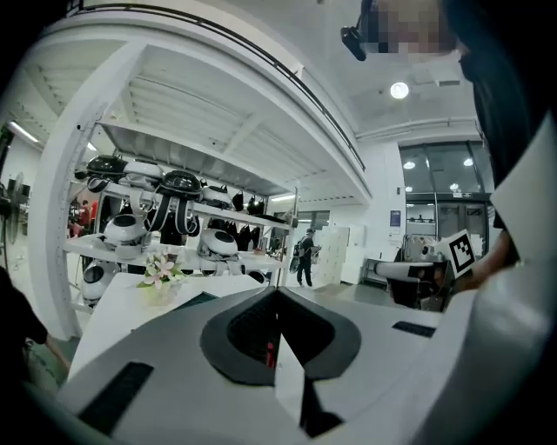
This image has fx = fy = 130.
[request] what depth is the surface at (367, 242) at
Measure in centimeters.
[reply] Approximately 328.1 cm.
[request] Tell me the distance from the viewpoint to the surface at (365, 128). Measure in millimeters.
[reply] 3255 mm or so.
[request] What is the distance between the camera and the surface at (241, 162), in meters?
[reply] About 1.010 m from the camera.
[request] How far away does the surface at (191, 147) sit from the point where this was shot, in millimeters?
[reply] About 751 mm.
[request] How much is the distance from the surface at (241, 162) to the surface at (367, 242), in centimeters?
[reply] Approximately 385.7 cm.
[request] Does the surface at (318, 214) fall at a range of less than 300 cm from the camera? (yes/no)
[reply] no
